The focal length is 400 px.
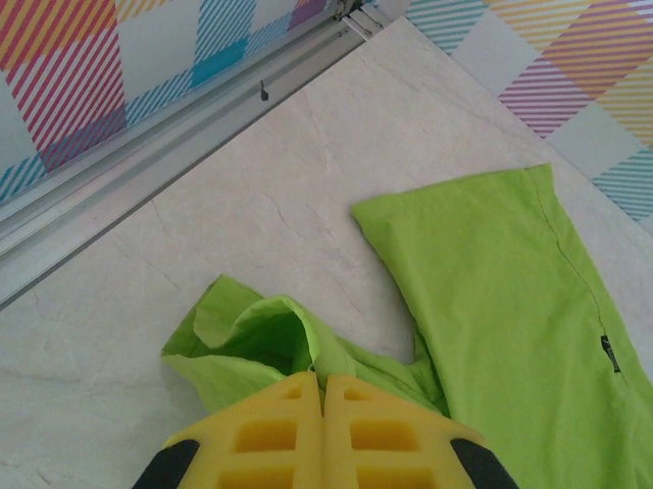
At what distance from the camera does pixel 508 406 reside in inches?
14.22

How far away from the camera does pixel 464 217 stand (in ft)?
1.43

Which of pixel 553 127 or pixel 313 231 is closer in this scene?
pixel 313 231

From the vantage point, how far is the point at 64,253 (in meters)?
0.30

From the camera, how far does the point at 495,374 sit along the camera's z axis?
36.8 centimetres

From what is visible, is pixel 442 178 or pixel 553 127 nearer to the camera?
pixel 442 178

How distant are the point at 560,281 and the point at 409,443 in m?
0.46

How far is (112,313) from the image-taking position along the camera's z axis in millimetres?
286

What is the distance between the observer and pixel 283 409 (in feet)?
0.24

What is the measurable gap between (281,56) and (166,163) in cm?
21.1

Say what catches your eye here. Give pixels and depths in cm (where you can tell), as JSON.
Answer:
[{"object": "metal rail", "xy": [153, 153], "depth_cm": 36.1}, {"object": "green shorts", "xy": [255, 326]}]

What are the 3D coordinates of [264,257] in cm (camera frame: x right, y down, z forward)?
(-4.8, 1.0, 34.3)

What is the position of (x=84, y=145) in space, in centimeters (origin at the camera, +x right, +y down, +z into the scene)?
(-21.4, -9.1, 35.9)

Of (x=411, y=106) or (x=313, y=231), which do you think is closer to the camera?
(x=313, y=231)

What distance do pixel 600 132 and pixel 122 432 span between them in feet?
2.01

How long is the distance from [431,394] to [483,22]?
45.9 cm

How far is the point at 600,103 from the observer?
489mm

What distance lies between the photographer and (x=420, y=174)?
44.6 cm
